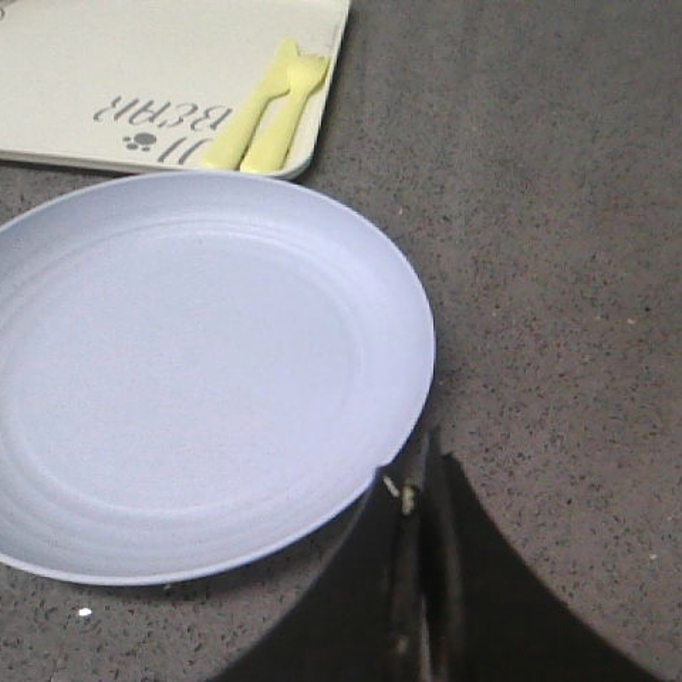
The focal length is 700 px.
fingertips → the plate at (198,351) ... 244 millimeters
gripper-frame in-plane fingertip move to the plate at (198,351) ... 105 millimeters left and 60 millimeters down
